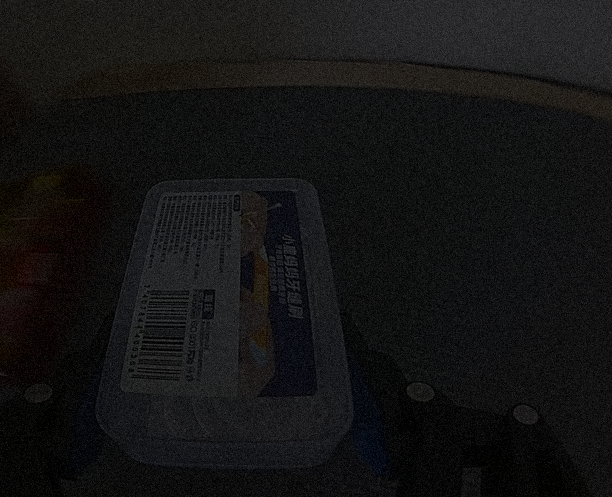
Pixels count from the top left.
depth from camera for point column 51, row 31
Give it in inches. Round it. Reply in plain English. The camera sees point column 51, row 31 at a depth of 21 inches.
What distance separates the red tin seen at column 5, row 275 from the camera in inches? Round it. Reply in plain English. Seen from the camera, the red tin seen at column 5, row 275 lies at a depth of 12 inches.
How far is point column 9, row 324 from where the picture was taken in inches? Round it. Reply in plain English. Judging by eye, point column 9, row 324 is 11 inches from the camera.
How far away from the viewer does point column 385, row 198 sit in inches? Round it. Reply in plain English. The range from the camera to point column 385, row 198 is 13 inches.
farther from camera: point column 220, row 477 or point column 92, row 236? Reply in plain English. Comparing point column 220, row 477 with point column 92, row 236, the object at greater depth is point column 92, row 236.
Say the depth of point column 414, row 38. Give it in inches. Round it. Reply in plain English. Point column 414, row 38 has a depth from the camera of 16 inches.
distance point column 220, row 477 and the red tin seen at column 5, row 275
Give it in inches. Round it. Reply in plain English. Going straight from point column 220, row 477 to the red tin seen at column 5, row 275 covers 12 inches.
